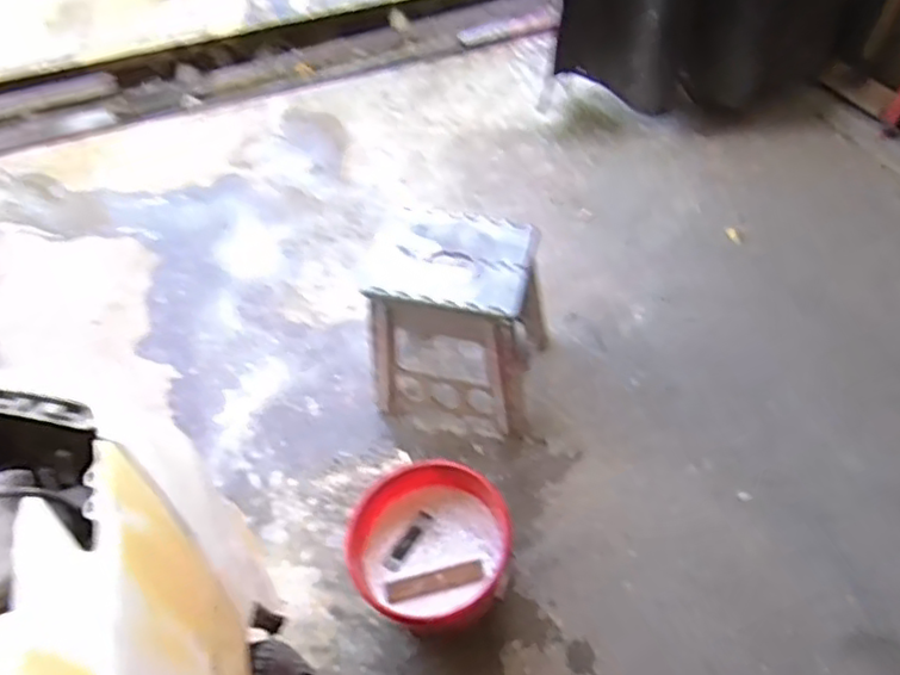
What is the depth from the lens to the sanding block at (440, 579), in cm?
120.6
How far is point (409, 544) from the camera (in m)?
1.24
